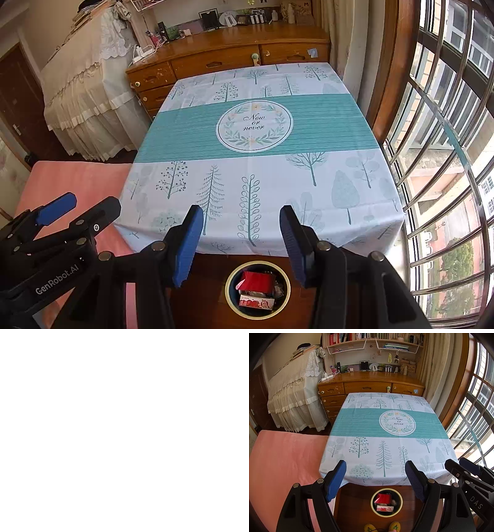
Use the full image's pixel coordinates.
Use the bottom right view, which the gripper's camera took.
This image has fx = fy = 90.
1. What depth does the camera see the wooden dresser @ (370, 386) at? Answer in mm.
840 mm.
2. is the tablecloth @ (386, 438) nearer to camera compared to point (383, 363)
Yes.
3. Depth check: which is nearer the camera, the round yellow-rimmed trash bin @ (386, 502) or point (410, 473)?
Point (410, 473).
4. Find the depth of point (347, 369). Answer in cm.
103.1 cm.
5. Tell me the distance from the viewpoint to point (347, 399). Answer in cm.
65.2 cm.
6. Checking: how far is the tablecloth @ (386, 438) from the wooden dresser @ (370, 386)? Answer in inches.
26.3 in.
